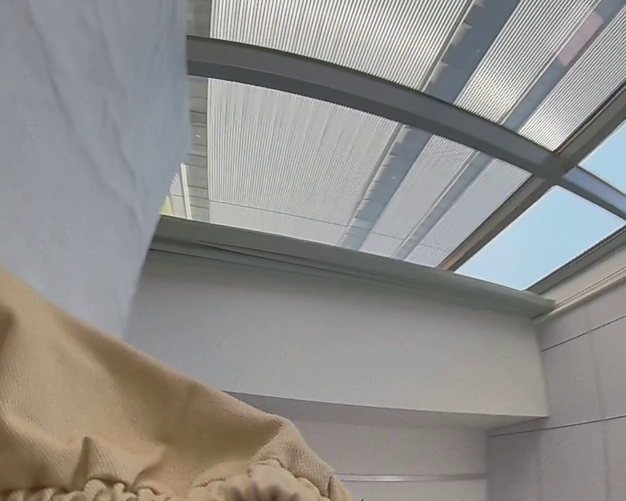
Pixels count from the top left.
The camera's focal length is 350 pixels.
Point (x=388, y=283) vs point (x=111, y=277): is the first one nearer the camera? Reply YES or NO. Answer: NO
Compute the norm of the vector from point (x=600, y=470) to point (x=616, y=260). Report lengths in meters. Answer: 1.38 m
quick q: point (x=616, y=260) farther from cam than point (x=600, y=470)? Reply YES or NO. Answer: YES
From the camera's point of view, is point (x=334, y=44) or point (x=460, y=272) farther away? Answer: point (x=460, y=272)
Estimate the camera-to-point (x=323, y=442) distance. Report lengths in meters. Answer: 2.26 m
